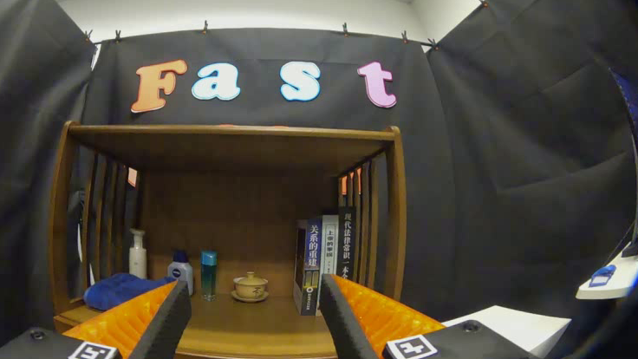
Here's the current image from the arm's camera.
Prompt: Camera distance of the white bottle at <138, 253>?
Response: ~55.8 cm

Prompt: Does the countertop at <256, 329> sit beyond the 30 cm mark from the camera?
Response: Yes

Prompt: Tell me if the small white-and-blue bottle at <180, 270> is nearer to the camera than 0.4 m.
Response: No

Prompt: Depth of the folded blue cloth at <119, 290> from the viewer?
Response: ~39.6 cm

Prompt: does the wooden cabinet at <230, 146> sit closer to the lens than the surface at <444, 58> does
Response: Yes

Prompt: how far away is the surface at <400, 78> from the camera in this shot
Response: ~147.4 cm

